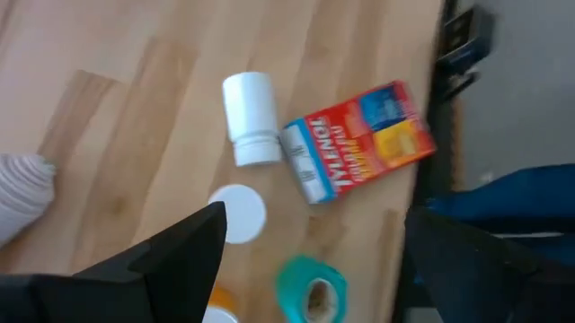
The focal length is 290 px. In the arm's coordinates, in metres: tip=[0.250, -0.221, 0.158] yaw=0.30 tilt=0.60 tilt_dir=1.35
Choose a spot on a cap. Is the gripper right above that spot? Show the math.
Cap: at (239, 213)
Spot straight below the gripper: (270, 213)
Gap right in the picture ≈ -0.018 m
Gap up in the picture ≈ 0.000 m
Picture right, in the arm's axes = (cos(yaw), sin(yaw)) = (cos(0.30), sin(0.30)) = (0.955, 0.296)
Picture up, in the arm's axes = (-sin(yaw), cos(yaw)) = (-0.296, 0.955)
Move = gap right * picture right + gap up * picture up = -0.018 * (0.955, 0.296) + 0.000 * (-0.296, 0.955) = (-0.017, -0.005) m
Goal = tip + move = (0.250, -0.221) + (-0.017, -0.005) = (0.233, -0.226) m
Length of the move = sqrt((-0.017)^2 + (-0.005)^2) = 0.018 m
Lined up (within 0.02 m)? 0.018 < 0.02, so yes
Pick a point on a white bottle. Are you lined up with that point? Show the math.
White bottle: at (251, 118)
Spot straight below the gripper: (270, 213)
Gap right in the picture ≈ -0.007 m
Gap up in the picture ≈ 0.068 m
Picture right, in the arm's axes = (cos(yaw), sin(yaw)) = (cos(0.30), sin(0.30)) = (0.955, 0.296)
Picture up, in the arm's axes = (-sin(yaw), cos(yaw)) = (-0.296, 0.955)
Move = gap right * picture right + gap up * picture up = -0.007 * (0.955, 0.296) + 0.068 * (-0.296, 0.955) = (-0.027, 0.063) m
Goal = tip + move = (0.250, -0.221) + (-0.027, 0.063) = (0.223, -0.158) m
Length of the move = sqrt((-0.027)^2 + 0.063^2) = 0.069 m
Lined up (within 0.02 m)? 0.069 >= 0.02, so no
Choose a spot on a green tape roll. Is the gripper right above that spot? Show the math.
Green tape roll: at (311, 289)
Spot straight below the gripper: (270, 213)
Gap right in the picture ≈ 0.033 m
Gap up in the picture ≈ -0.050 m
Picture right, in the arm's axes = (cos(yaw), sin(yaw)) = (cos(0.30), sin(0.30)) = (0.955, 0.296)
Picture up, in the arm's axes = (-sin(yaw), cos(yaw)) = (-0.296, 0.955)
Move = gap right * picture right + gap up * picture up = 0.033 * (0.955, 0.296) + (-0.050) * (-0.296, 0.955) = (0.046, -0.038) m
Goal = tip + move = (0.250, -0.221) + (0.046, -0.038) = (0.296, -0.259) m
Length of the move = sqrt(0.046^2 + (-0.038)^2) = 0.060 m
Lined up (within 0.02 m)? 0.060 >= 0.02, so no
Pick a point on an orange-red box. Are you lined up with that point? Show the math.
Orange-red box: at (359, 140)
Spot straight below the gripper: (270, 213)
Gap right in the picture ≈ 0.088 m
Gap up in the picture ≈ 0.060 m
Picture right, in the arm's axes = (cos(yaw), sin(yaw)) = (cos(0.30), sin(0.30)) = (0.955, 0.296)
Picture up, in the arm's axes = (-sin(yaw), cos(yaw)) = (-0.296, 0.955)
Move = gap right * picture right + gap up * picture up = 0.088 * (0.955, 0.296) + 0.060 * (-0.296, 0.955) = (0.066, 0.083) m
Goal = tip + move = (0.250, -0.221) + (0.066, 0.083) = (0.316, -0.138) m
Length of the move = sqrt(0.066^2 + 0.083^2) = 0.106 m
Lined up (within 0.02 m)? 0.106 >= 0.02, so no
